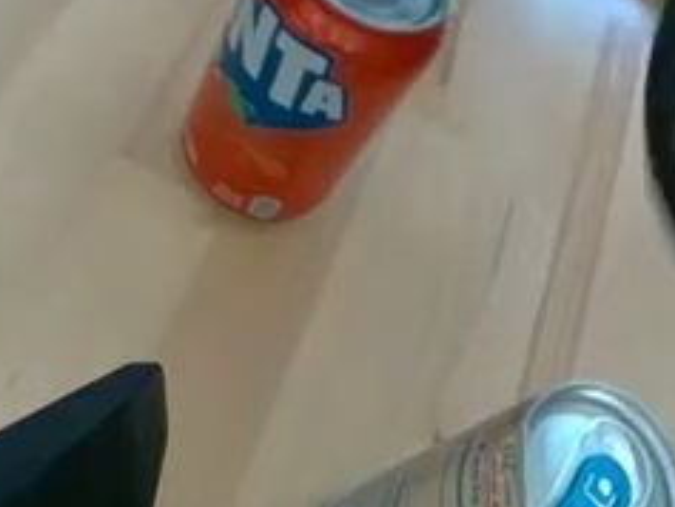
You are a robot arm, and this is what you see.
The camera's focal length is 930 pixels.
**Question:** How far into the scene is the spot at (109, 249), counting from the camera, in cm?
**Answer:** The spot at (109, 249) lies at roughly 34.0 cm from the camera.

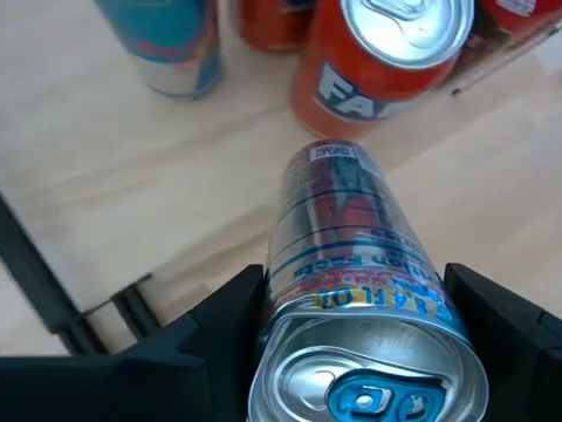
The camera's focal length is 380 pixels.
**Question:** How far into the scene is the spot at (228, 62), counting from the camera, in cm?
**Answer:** The spot at (228, 62) lies at roughly 25.9 cm from the camera.

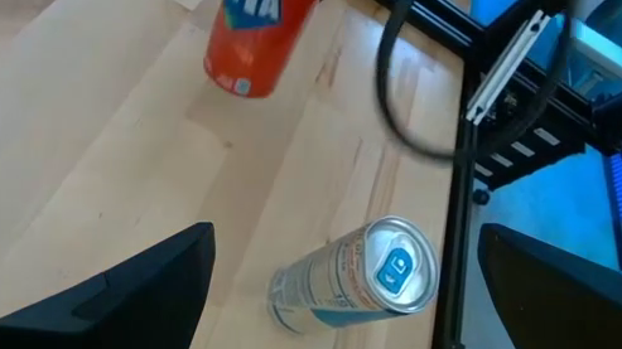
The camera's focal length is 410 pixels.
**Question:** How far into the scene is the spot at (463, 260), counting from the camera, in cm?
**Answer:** The spot at (463, 260) lies at roughly 41.8 cm from the camera.

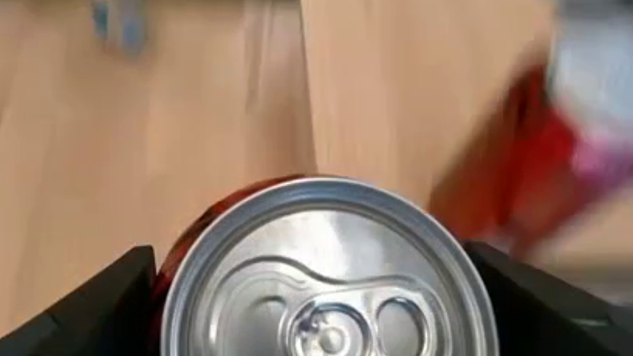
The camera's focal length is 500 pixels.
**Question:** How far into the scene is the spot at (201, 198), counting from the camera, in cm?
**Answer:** The spot at (201, 198) lies at roughly 44.7 cm from the camera.

